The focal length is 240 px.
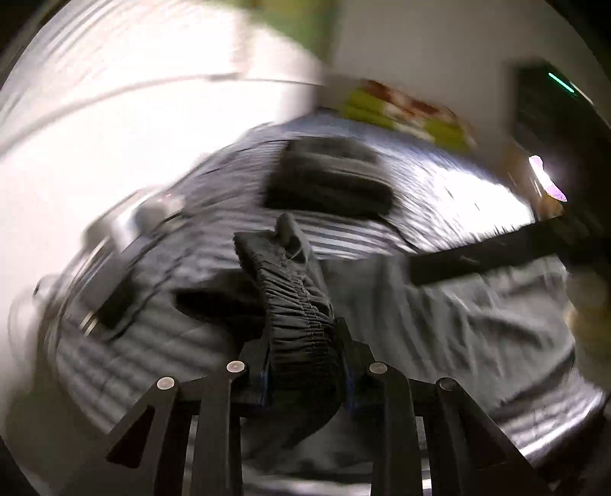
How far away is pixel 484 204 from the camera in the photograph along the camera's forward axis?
513mm

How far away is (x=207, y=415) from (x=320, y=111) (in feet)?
5.222

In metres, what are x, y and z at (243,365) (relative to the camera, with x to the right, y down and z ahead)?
(-0.022, 0.038, 0.076)

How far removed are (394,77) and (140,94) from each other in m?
1.683

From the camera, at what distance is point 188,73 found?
26.3 centimetres

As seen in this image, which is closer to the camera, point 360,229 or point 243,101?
point 360,229

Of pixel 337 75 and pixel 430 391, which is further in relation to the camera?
pixel 337 75

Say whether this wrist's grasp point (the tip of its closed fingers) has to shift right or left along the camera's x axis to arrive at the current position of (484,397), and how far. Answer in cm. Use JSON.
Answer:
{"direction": "right", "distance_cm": 16.8}

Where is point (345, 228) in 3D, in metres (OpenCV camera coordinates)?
(0.056, -0.042, 0.322)

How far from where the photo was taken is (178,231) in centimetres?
27.7

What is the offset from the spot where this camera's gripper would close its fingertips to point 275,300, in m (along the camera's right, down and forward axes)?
(-0.013, -0.016, -0.024)

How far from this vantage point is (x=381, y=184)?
0.316m

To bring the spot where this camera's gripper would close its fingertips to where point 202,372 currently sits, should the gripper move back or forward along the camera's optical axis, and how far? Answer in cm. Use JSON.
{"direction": "forward", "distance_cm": 2.6}

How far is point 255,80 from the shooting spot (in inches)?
20.45

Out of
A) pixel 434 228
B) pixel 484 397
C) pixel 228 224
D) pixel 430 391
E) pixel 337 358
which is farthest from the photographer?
pixel 434 228

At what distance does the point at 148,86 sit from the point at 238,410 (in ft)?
1.280

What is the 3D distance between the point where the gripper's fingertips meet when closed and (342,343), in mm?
40

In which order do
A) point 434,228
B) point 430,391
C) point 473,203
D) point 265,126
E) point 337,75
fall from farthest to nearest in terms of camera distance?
point 337,75 → point 265,126 → point 473,203 → point 434,228 → point 430,391

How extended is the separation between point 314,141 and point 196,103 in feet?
0.827

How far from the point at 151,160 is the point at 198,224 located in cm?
15.1

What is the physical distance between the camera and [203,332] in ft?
0.604

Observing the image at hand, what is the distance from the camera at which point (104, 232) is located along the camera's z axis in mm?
217

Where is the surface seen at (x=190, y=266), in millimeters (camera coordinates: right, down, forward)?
(-126, 8, 237)

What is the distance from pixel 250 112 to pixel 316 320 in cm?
69.4

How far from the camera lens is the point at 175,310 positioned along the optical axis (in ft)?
0.637

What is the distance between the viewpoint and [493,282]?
24.5cm
